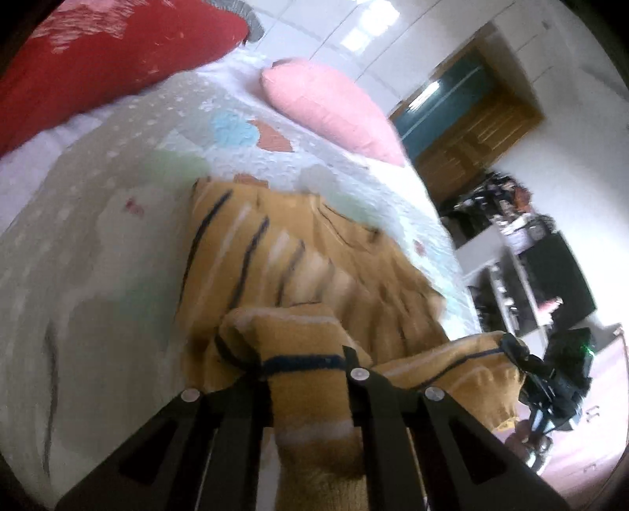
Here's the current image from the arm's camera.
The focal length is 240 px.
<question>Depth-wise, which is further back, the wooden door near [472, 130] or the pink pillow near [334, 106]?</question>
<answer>the wooden door</answer>
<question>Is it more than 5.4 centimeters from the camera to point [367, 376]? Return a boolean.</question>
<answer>true</answer>
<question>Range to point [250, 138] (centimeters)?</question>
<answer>34.2 centimeters</answer>
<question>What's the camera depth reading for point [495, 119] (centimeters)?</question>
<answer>185.8 centimeters</answer>
